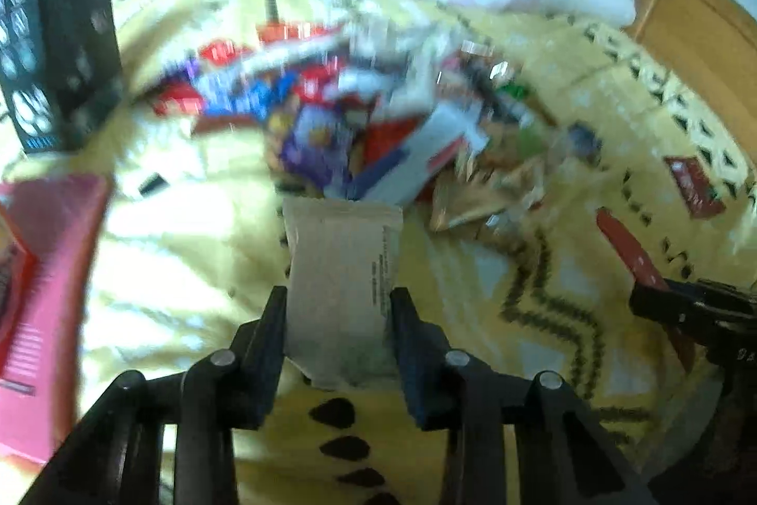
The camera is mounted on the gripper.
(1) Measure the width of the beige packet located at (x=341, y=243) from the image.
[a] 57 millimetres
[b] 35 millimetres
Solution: [b]
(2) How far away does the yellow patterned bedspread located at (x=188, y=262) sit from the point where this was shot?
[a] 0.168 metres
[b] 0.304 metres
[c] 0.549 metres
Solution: [a]
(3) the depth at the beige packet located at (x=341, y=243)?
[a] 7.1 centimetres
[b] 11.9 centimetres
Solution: [b]
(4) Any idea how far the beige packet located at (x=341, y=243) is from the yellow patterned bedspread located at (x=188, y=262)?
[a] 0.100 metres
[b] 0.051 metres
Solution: [a]
